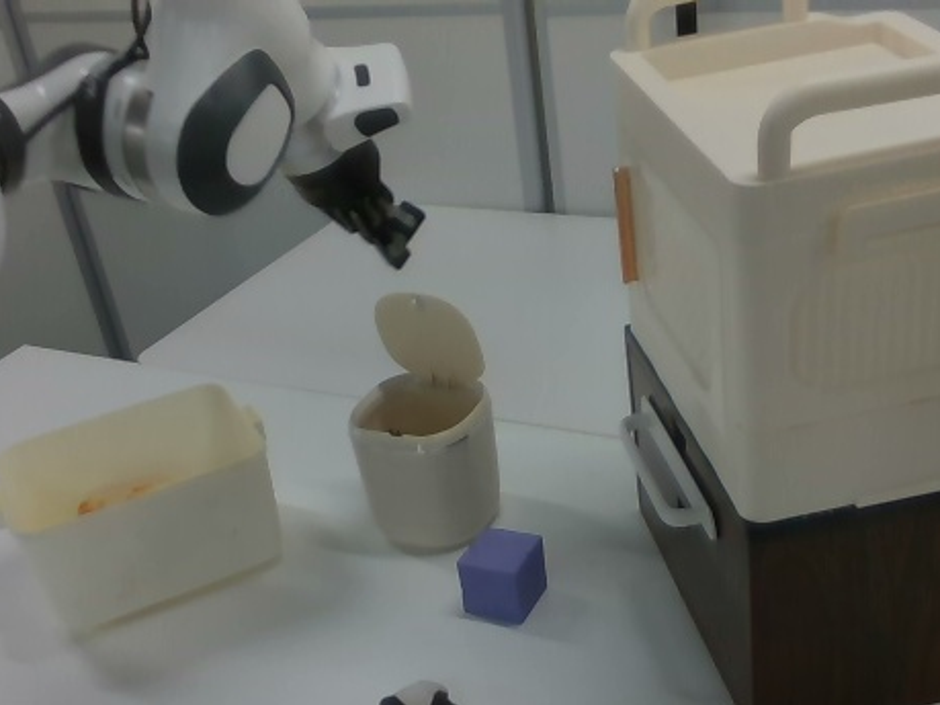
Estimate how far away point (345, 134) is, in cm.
93.0
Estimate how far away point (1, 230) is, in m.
0.68
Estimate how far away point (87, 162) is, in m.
0.85
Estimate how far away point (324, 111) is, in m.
0.91
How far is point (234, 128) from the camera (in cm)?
81.6
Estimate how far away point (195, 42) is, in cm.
80.8
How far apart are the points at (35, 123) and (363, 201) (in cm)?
27.0
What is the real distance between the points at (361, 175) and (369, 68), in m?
0.09
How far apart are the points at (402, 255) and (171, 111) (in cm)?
32.6
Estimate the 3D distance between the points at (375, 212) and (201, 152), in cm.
22.6
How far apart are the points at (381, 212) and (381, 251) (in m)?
0.09
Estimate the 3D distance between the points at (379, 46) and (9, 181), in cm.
29.6
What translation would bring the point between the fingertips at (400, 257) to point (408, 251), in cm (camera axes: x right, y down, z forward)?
0.9, -0.2, -1.6
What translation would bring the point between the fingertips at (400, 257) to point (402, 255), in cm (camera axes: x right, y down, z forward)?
0.4, 0.2, -2.1
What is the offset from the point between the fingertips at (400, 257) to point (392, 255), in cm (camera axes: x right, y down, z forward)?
-0.6, 0.2, -2.1
